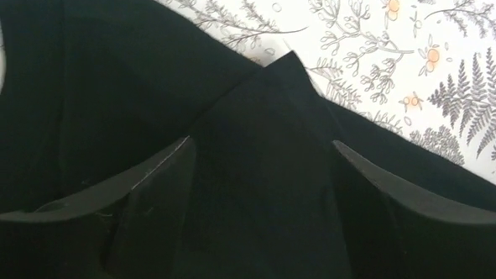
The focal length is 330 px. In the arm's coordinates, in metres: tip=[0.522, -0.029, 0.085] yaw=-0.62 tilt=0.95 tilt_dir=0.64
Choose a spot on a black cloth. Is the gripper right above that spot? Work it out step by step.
Black cloth: pixel (114, 77)
Going straight down, the gripper lands at: (225, 139)
Gap right in the image: about -0.062 m
Gap up in the image: about 0.034 m
Image right, in the arm's axes = (cos(yaw), sin(yaw)) = (cos(-0.62), sin(-0.62)) = (0.814, -0.581)
Image up, in the arm's axes = (-sin(yaw), cos(yaw)) = (0.581, 0.814)
Move = gap right * image right + gap up * image up = -0.062 * (0.814, -0.581) + 0.034 * (0.581, 0.814) = (-0.031, 0.064) m
New position = tip + move = (0.522, -0.029) + (-0.031, 0.064) = (0.491, 0.035) m
Length of the move = sqrt((-0.031)^2 + 0.064^2) = 0.071 m
Lined up (within 0.02 m)? 0.071 >= 0.02, so no
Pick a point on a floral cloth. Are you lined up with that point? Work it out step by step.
Floral cloth: pixel (407, 31)
Going straight down, the gripper lands at: (225, 139)
Gap right in the image: about 0.154 m
Gap up in the image: about 0.083 m
Image right, in the arm's axes = (cos(yaw), sin(yaw)) = (cos(-0.62), sin(-0.62)) = (0.814, -0.581)
Image up, in the arm's axes = (-sin(yaw), cos(yaw)) = (0.581, 0.814)
Move = gap right * image right + gap up * image up = 0.154 * (0.814, -0.581) + 0.083 * (0.581, 0.814) = (0.174, -0.022) m
New position = tip + move = (0.522, -0.029) + (0.174, -0.022) = (0.696, -0.051) m
Length of the move = sqrt(0.174^2 + (-0.022)^2) = 0.175 m
Lined up (within 0.02 m)? 0.175 >= 0.02, so no
